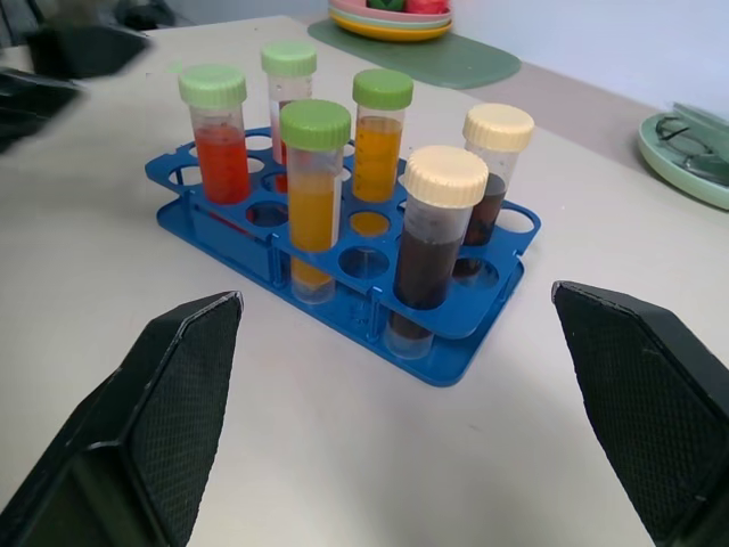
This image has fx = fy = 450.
pixel (309, 515) distance from viewpoint:
18.7cm
pixel (399, 500) depth:
19.4cm
pixel (247, 258) z-depth:
28.1cm
pixel (177, 244) z distance from camera:
30.9cm
pixel (145, 367) depth from viewpoint:
6.6cm
depth at pixel (505, 413):
23.0cm
Euclidean pixel (247, 258)–pixel (399, 500):
16.4cm
pixel (309, 515)–pixel (177, 244) distance:
20.2cm
